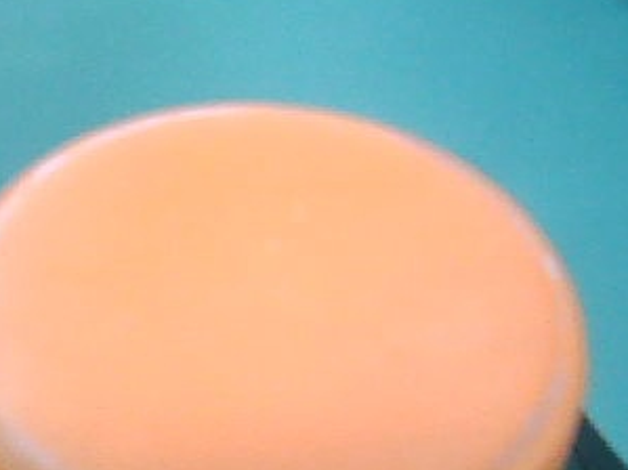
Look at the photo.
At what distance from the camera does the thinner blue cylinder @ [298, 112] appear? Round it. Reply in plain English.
I don't see a thinner blue cylinder.
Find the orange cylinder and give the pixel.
[259, 334]
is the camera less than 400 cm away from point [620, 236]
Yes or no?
yes
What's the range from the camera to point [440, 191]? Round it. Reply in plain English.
Approximately 9 cm.
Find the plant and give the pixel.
I can't spot any plant.
